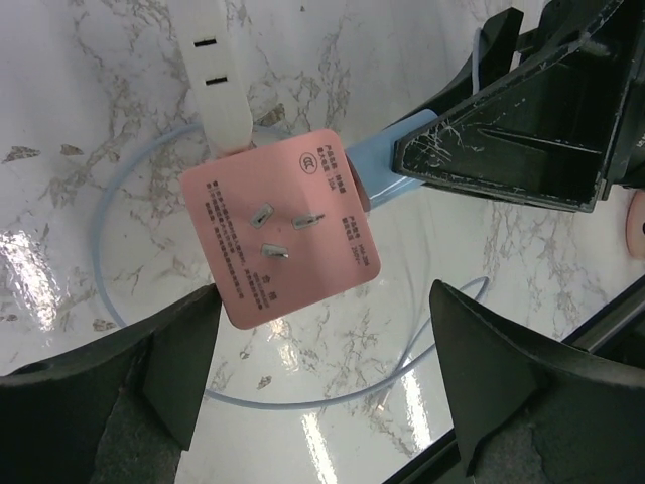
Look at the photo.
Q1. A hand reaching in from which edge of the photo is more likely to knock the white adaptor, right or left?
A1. left

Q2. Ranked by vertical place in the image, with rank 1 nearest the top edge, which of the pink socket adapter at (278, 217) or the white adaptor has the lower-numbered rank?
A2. the white adaptor

